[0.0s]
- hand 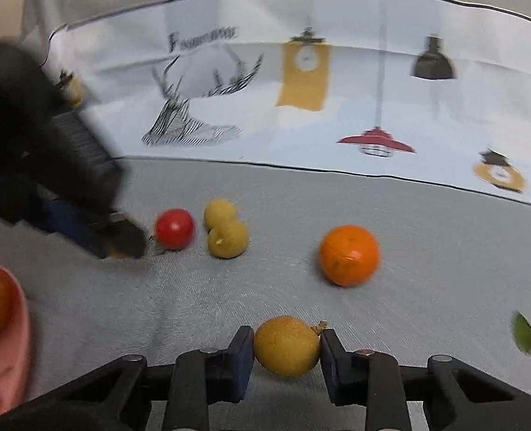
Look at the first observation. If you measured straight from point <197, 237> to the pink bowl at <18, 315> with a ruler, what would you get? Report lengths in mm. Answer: 149 millimetres
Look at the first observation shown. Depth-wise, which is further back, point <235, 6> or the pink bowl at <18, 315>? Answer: Point <235, 6>
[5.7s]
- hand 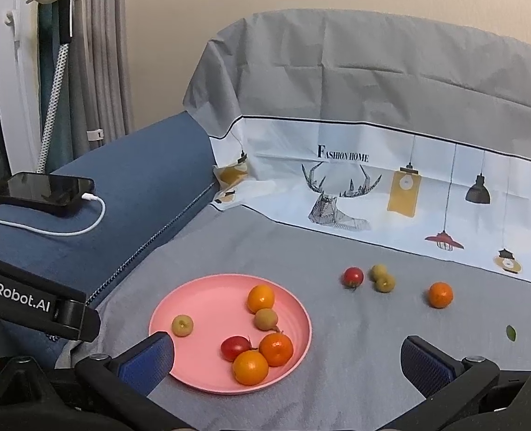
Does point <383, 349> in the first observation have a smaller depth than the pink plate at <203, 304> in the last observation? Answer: Yes
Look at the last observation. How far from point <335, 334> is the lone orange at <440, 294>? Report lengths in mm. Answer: 170 millimetres
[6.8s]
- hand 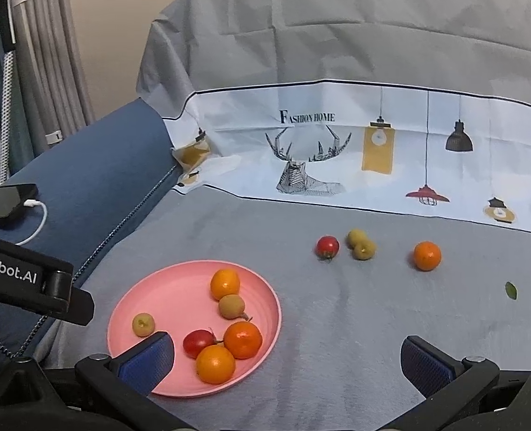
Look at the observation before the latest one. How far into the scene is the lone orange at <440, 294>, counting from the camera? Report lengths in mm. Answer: 451 millimetres
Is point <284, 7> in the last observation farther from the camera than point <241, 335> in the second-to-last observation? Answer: Yes
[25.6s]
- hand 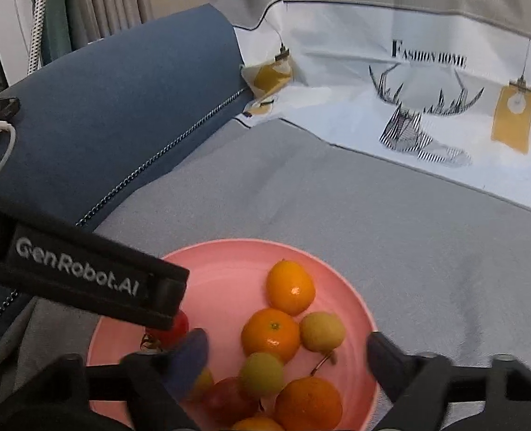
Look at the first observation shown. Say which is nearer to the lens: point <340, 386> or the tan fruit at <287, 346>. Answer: Point <340, 386>
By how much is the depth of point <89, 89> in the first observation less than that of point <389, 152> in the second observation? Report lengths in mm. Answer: 204 millimetres
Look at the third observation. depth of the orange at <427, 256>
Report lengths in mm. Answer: 415 millimetres
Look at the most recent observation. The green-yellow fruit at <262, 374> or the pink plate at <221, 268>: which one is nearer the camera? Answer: The green-yellow fruit
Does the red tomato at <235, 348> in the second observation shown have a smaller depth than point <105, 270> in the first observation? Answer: No
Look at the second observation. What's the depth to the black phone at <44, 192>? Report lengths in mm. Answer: 398 millimetres
